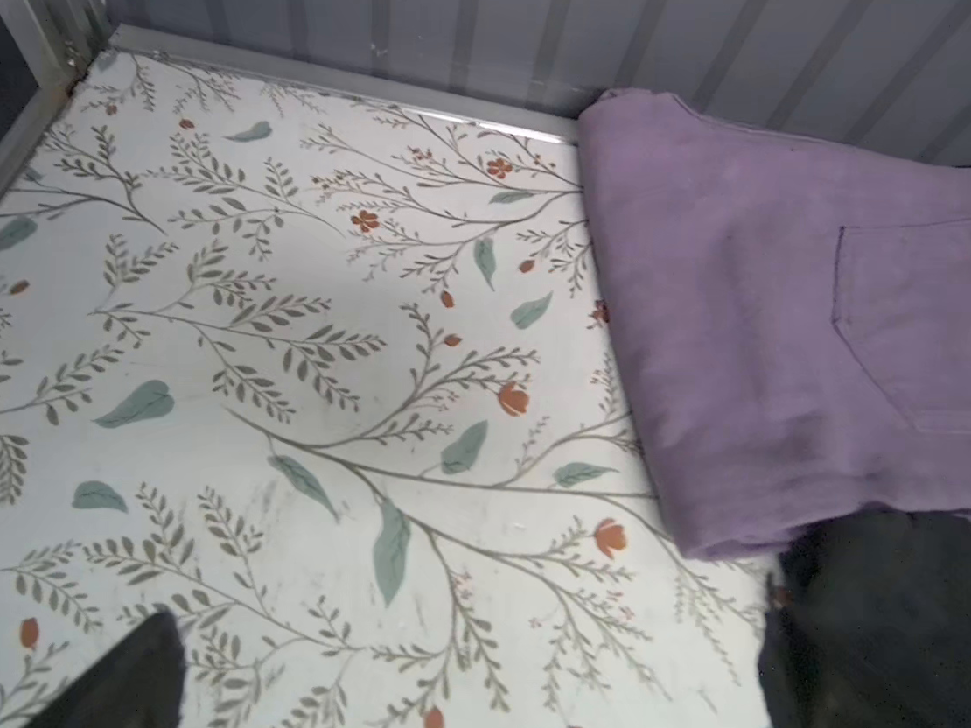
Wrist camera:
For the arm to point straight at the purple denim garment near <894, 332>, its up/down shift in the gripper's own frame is 2.8 in down.
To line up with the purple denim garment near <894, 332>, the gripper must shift right.
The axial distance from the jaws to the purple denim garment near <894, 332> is 8.7 in.
